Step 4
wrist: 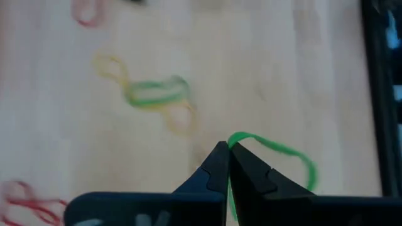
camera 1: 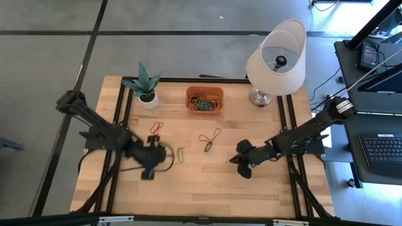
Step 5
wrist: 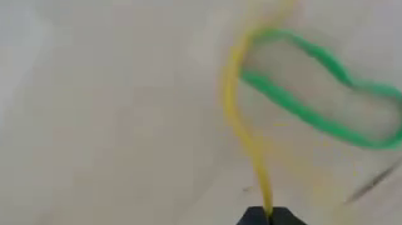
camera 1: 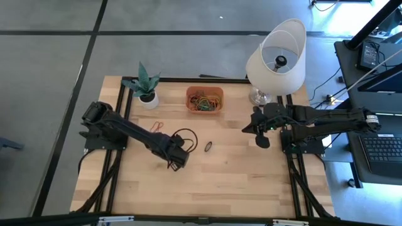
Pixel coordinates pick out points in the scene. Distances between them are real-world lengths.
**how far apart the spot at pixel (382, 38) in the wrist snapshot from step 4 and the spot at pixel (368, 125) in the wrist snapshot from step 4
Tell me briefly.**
Straight line: 118 millimeters.

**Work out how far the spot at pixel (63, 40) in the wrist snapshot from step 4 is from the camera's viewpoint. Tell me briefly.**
257 millimeters or so.

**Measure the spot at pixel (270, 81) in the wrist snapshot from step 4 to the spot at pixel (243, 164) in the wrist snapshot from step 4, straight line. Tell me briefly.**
~203 millimeters

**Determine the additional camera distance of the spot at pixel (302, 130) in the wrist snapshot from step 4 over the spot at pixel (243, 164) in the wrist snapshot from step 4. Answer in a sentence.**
The gap is 174 millimeters.

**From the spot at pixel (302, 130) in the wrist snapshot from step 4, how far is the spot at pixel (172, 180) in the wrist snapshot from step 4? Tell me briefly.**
Straight line: 170 millimeters.

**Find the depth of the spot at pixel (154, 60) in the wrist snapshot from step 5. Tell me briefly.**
171 millimeters from the camera.

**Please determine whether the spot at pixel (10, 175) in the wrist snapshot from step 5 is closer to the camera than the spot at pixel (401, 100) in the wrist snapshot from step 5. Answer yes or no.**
no

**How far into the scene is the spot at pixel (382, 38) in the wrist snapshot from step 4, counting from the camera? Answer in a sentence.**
The spot at pixel (382, 38) in the wrist snapshot from step 4 sits about 267 millimeters away.

